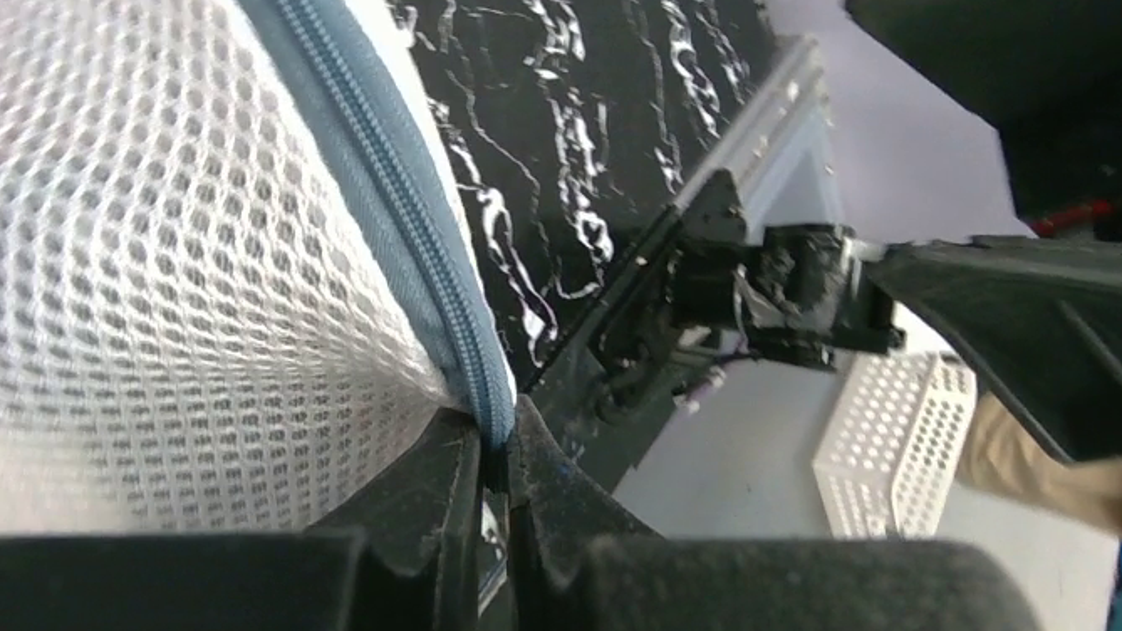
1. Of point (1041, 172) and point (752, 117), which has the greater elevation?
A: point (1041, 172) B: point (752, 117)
A: point (1041, 172)
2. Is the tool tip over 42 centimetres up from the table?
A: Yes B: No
B: No
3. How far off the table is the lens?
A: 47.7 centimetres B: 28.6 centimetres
B: 28.6 centimetres
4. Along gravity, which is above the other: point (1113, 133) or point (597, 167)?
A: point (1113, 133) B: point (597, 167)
A: point (1113, 133)
